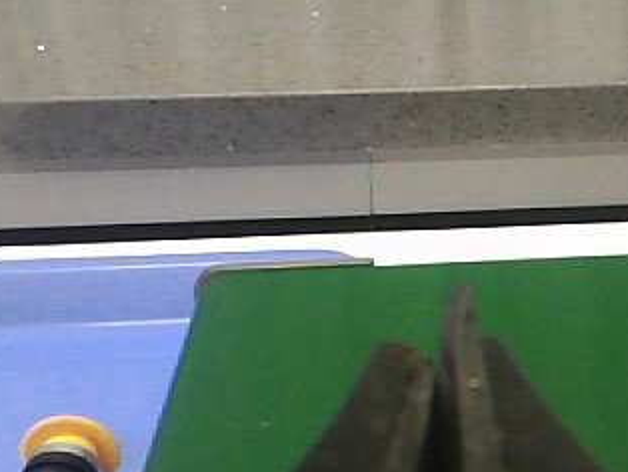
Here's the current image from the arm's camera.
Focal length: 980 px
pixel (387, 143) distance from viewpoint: 0.61 m
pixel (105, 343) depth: 0.53 m
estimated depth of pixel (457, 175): 0.62 m
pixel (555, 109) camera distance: 0.59 m
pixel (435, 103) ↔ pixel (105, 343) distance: 0.23 m
